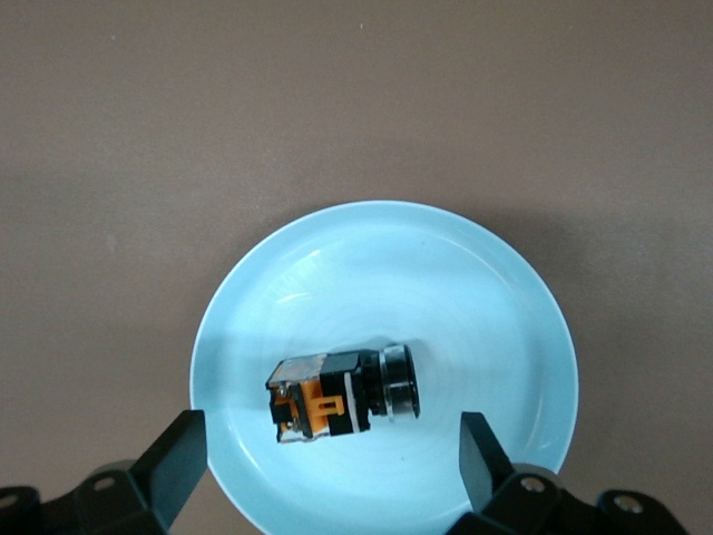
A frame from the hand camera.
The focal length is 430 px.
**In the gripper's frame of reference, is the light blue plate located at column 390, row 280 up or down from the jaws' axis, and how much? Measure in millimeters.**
Shift 54 mm up.

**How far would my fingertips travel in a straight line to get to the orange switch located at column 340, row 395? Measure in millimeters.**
approx 27 mm

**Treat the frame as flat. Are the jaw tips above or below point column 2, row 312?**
The jaw tips appear below point column 2, row 312 in the frame.

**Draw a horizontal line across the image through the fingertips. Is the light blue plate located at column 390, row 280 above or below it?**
In the image, the light blue plate located at column 390, row 280 is above the fingertips.

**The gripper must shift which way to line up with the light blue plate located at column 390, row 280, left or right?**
Should be right.

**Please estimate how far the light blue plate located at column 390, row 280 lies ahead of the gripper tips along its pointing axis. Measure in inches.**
Close to 2.1 in.

